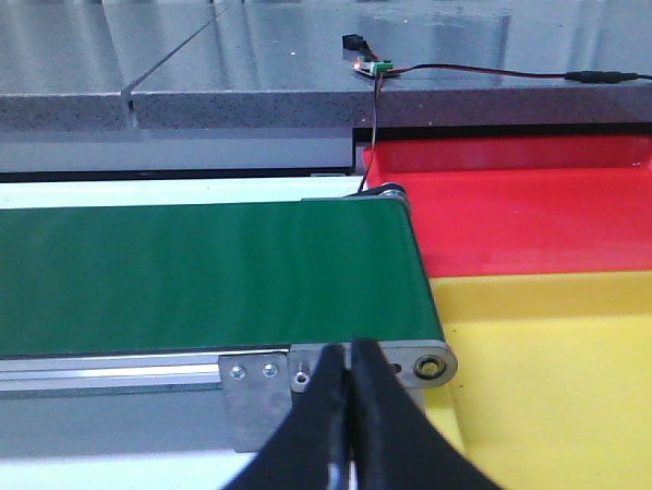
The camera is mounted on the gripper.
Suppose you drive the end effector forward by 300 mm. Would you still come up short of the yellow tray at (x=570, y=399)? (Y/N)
N
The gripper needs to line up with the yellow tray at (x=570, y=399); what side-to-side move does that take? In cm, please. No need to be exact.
Estimate: 13 cm to the right.
